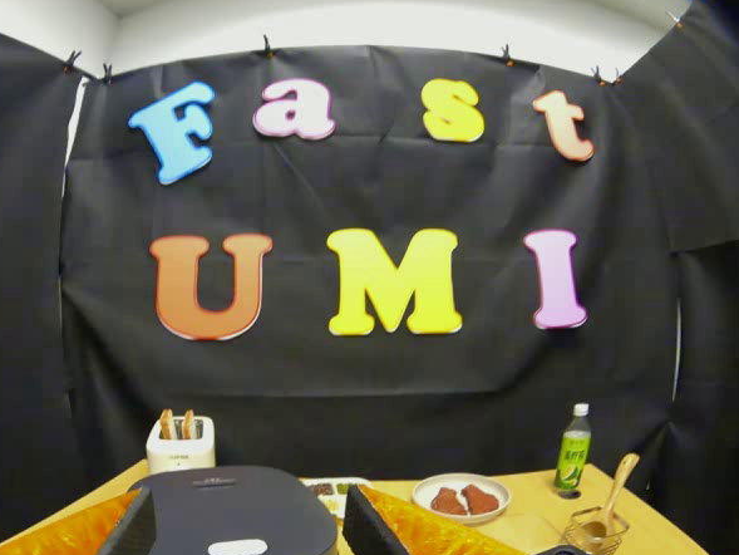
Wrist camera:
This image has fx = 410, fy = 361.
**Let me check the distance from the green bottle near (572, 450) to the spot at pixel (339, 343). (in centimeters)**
62.8 cm

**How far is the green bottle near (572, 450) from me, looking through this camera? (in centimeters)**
66.5 cm

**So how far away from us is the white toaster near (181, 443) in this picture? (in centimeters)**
56.1 cm

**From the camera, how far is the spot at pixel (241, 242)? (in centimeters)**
99.4 cm

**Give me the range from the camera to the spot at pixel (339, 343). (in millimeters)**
985 mm

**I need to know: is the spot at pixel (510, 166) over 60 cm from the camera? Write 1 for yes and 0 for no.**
1

